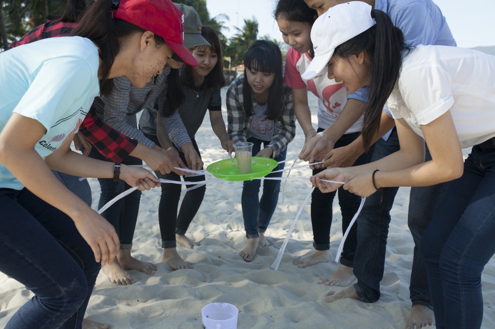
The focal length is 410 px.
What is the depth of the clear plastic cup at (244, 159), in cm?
283.2
